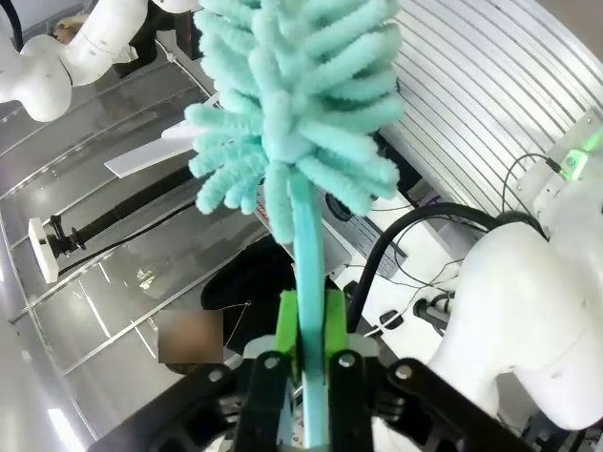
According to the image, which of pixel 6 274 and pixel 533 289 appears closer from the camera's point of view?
pixel 533 289

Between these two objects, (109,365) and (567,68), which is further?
(109,365)

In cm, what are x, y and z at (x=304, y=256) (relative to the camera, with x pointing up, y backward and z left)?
(-1.1, -11.7, -0.1)

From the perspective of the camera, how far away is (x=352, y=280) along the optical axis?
1118 mm

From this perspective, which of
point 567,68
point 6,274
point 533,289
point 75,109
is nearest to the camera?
point 533,289

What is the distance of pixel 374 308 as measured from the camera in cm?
110.6

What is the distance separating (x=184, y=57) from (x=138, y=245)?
7.243 feet

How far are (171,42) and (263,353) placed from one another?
168.55 inches

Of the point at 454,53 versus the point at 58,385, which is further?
the point at 58,385

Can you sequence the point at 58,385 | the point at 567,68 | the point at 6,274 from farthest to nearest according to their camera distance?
the point at 6,274, the point at 58,385, the point at 567,68

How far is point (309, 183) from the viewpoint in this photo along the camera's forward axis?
0.344 ft

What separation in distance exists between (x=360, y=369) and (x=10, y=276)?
3354mm

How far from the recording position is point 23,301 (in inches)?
85.94

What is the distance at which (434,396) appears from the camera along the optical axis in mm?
80

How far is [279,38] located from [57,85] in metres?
0.661

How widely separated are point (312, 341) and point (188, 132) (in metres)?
0.921

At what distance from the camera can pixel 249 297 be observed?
155.2 cm

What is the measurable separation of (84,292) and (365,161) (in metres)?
2.980

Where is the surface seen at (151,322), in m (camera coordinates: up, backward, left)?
(-0.759, -2.471, 1.186)

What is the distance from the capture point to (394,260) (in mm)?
871

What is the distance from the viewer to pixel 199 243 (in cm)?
290.9

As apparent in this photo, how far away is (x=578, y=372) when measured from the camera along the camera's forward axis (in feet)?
0.758

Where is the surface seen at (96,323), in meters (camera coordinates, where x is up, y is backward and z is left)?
(-0.770, -2.332, 1.630)
